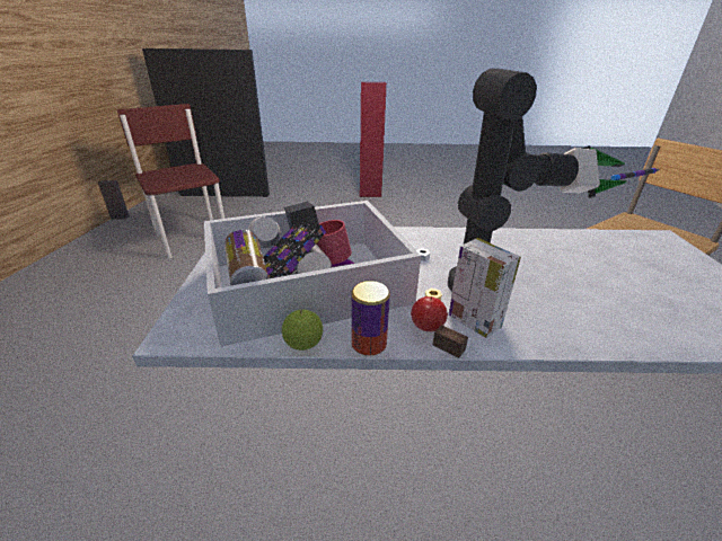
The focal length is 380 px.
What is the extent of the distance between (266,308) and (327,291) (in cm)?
11.5

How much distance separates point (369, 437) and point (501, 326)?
879 millimetres

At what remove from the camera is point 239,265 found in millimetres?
669

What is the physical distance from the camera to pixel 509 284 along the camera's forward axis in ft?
2.28

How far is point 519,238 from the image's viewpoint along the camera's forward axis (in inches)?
42.92

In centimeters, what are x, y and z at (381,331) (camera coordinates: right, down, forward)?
(3.6, 10.7, 66.7)

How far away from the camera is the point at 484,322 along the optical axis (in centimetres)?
72.4

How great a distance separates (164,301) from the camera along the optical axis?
6.947 ft

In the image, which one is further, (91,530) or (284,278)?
(91,530)

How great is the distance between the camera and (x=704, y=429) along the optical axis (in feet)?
4.85

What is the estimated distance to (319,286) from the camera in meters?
0.71

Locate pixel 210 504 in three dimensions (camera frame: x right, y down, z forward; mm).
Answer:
(-479, 745, 1225)

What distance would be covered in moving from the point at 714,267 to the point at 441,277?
2.301 feet

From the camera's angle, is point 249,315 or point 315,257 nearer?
point 249,315

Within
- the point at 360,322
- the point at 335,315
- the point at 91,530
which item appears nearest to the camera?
the point at 360,322

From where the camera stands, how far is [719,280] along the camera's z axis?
0.92 meters

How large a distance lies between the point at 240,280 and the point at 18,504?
1.26m

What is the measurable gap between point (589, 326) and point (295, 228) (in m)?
0.63

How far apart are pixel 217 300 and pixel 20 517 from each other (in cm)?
119.6

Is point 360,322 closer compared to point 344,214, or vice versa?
point 360,322

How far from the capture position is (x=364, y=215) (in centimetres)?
100.1

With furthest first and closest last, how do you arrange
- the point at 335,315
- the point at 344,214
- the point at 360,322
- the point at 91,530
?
1. the point at 91,530
2. the point at 344,214
3. the point at 335,315
4. the point at 360,322

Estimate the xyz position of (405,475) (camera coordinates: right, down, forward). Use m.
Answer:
(0.152, 0.699, 1.313)
